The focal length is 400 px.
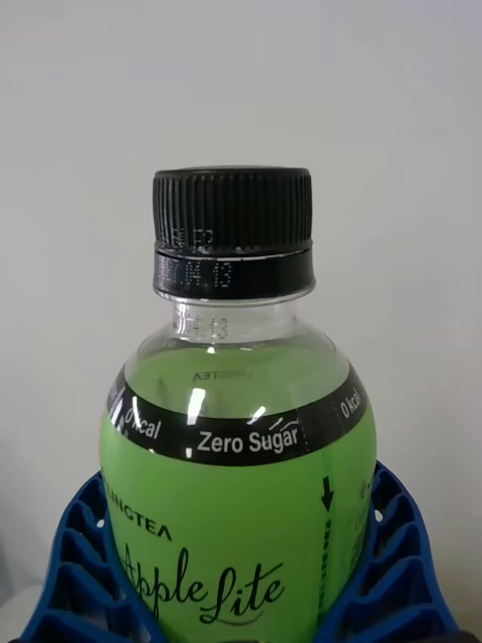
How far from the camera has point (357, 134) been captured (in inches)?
9.36

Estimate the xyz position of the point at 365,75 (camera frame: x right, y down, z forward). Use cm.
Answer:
(7.4, -14.5, 22.9)

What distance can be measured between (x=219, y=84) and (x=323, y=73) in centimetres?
7.2

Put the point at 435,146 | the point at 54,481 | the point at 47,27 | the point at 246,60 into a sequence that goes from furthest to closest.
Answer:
1. the point at 54,481
2. the point at 47,27
3. the point at 246,60
4. the point at 435,146

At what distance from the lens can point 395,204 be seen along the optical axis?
0.780 ft

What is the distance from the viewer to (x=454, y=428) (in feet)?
0.818

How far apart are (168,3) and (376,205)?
0.197 m

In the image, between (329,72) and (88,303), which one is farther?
(88,303)

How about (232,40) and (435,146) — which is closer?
(435,146)

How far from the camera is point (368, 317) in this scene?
10.24 inches

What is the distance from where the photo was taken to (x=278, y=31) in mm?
241

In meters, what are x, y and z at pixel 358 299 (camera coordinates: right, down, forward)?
(0.079, -0.015, 0.260)

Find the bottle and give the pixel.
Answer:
(235,473)

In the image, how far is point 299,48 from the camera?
0.239m

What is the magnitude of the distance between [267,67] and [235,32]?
0.032m

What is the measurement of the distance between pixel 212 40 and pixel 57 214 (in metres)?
0.197

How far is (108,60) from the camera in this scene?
0.293 m

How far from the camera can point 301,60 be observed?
0.240 meters
